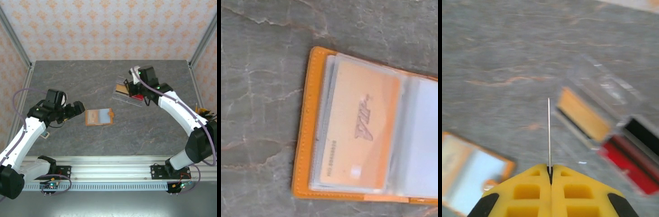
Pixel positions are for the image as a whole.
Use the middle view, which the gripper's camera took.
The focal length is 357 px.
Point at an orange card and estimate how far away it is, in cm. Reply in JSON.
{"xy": [358, 132], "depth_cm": 25.8}
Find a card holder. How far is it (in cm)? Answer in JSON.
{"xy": [386, 138], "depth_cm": 26.9}
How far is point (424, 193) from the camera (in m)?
0.287
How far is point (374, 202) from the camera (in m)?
0.281
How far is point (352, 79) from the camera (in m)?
0.252
